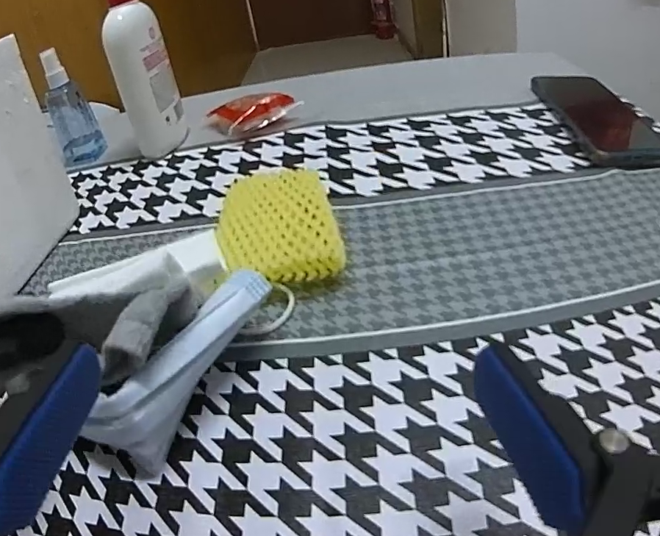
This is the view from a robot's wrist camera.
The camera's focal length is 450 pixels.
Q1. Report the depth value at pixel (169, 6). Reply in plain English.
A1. It's about 168 cm away.

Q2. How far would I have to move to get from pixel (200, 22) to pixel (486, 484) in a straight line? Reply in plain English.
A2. About 252 cm, straight-line.

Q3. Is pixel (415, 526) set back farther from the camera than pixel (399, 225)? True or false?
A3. false

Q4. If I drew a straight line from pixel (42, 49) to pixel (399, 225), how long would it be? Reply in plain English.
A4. Around 156 cm.

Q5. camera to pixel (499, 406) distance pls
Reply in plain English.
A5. Pixel (499, 406) sits about 10 cm away.

